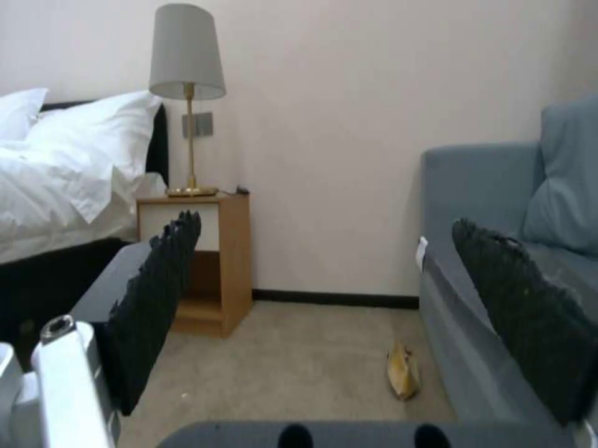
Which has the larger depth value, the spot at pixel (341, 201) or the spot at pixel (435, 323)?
the spot at pixel (341, 201)
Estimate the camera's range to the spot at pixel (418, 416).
83 cm
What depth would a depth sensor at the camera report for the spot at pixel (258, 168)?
156 cm
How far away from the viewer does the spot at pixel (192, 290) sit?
158 cm
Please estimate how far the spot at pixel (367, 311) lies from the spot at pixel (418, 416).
64 cm
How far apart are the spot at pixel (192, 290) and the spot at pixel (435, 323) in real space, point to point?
117 cm
